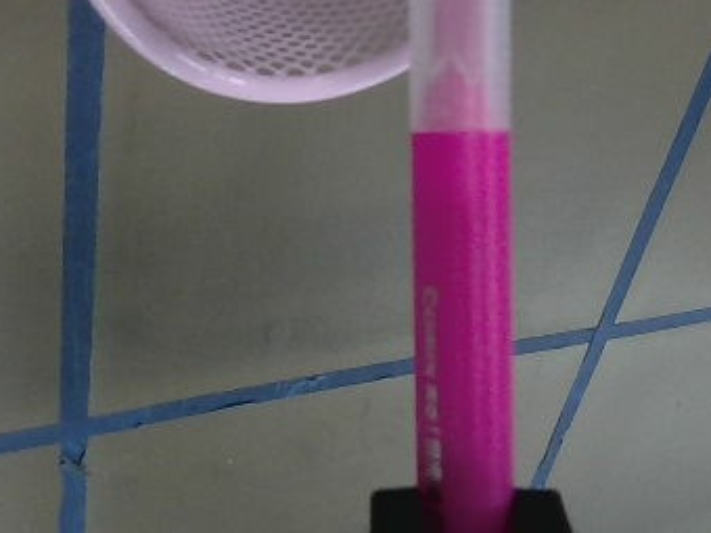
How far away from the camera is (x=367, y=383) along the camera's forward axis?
407 mm

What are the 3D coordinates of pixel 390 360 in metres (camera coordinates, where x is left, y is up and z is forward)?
(-0.014, -0.039, 0.403)

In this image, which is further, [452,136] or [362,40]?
[362,40]

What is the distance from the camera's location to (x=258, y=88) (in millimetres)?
178

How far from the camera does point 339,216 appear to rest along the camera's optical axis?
0.34 metres

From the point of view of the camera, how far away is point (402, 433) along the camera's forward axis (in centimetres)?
43.9

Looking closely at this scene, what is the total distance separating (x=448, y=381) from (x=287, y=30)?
85 mm

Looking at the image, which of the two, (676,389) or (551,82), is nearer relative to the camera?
(551,82)

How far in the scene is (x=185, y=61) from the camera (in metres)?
0.17

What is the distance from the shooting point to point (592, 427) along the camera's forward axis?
1.654 feet

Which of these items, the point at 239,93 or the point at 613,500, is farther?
the point at 613,500

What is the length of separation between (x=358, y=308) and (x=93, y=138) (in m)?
0.13

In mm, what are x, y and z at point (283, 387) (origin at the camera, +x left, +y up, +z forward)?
(28, -47, 387)

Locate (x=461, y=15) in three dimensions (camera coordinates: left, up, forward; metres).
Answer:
(-0.015, 0.036, 0.139)

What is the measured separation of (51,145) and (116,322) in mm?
75

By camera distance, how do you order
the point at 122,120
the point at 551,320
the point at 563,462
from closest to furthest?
the point at 122,120 < the point at 551,320 < the point at 563,462

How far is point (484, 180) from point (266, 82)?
56 millimetres

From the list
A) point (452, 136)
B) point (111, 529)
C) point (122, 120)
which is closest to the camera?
point (452, 136)

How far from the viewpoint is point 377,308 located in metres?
0.38

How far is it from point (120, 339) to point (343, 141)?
102 mm

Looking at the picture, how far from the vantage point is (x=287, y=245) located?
0.34m

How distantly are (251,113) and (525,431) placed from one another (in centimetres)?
24.9

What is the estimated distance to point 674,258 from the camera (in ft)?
1.44
